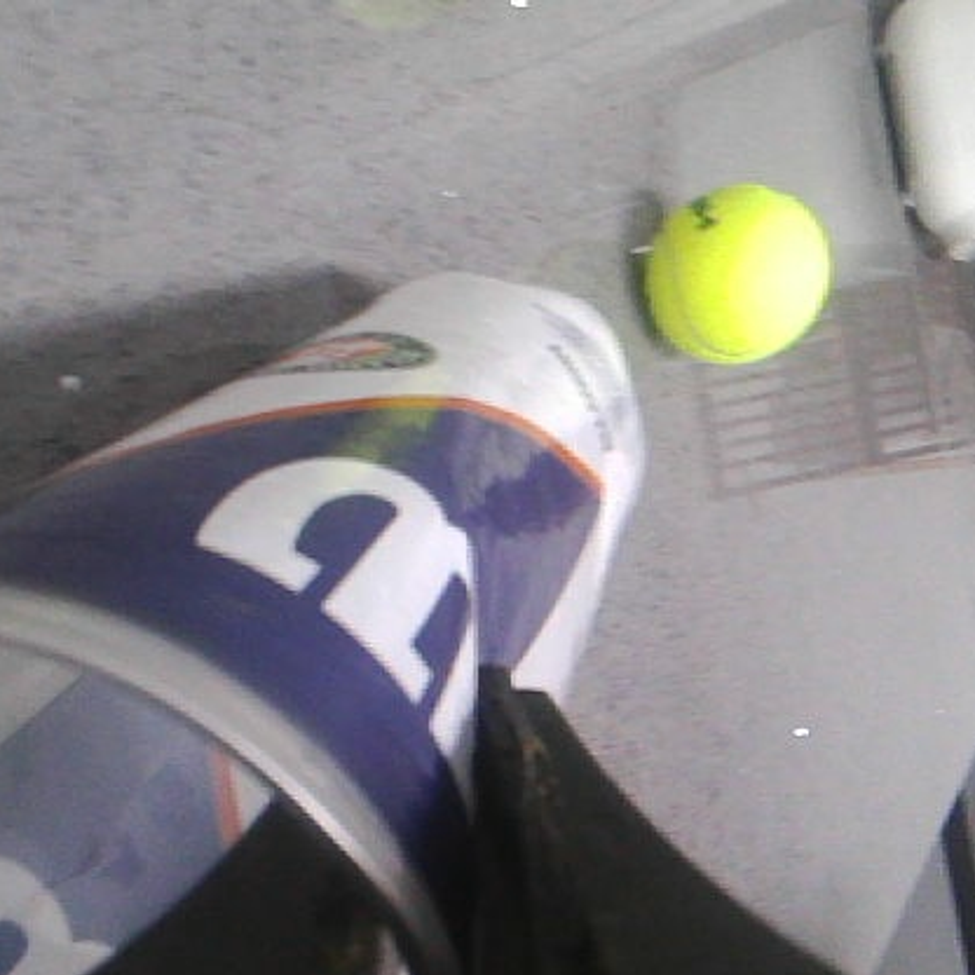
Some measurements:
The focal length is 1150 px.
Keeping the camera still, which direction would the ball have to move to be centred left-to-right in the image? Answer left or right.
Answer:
left
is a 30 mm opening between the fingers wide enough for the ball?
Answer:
No.
